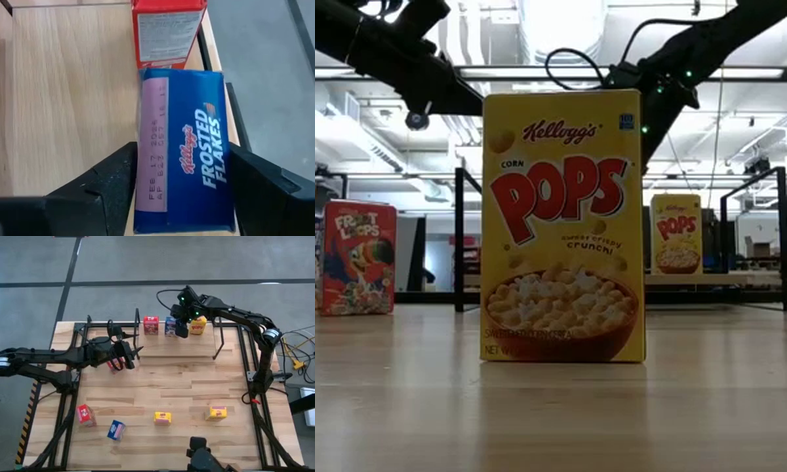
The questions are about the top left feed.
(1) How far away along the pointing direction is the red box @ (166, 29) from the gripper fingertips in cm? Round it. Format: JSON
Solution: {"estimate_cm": 4}
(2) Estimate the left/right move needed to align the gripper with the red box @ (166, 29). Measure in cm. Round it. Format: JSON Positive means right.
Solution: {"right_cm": -1}
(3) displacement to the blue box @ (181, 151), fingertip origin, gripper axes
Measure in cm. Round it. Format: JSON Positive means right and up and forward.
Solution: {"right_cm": 0, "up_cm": 1, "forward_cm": -2}
